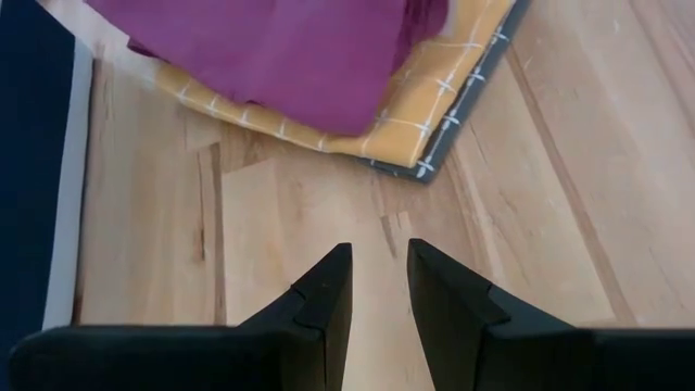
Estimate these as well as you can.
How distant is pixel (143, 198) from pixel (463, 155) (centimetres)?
Around 25.6 centimetres

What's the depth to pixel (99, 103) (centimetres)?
Around 35.2 centimetres

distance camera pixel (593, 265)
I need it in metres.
Around 0.183 metres

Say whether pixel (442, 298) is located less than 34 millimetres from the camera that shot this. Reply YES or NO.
NO

